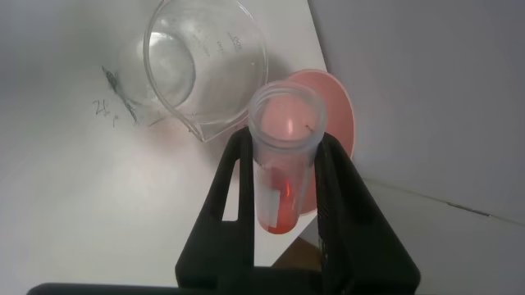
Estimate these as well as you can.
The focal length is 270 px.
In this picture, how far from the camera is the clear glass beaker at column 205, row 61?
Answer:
Close to 26.1 cm.
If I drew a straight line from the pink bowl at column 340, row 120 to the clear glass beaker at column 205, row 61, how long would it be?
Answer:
Just about 16.5 cm.
